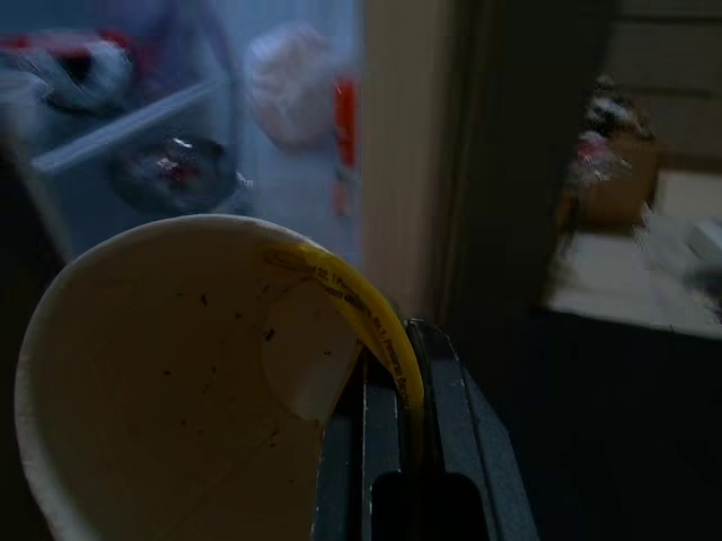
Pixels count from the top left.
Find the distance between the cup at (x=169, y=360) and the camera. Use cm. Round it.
12 centimetres.
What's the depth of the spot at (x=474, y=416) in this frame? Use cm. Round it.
7 centimetres.
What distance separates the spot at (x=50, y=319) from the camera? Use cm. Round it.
9 centimetres.
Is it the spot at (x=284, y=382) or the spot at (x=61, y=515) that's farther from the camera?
The spot at (x=284, y=382).
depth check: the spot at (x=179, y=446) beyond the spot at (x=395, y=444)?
Yes.
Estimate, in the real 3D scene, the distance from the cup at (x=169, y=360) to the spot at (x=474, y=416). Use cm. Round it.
8 centimetres.
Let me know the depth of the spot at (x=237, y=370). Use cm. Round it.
14 centimetres.
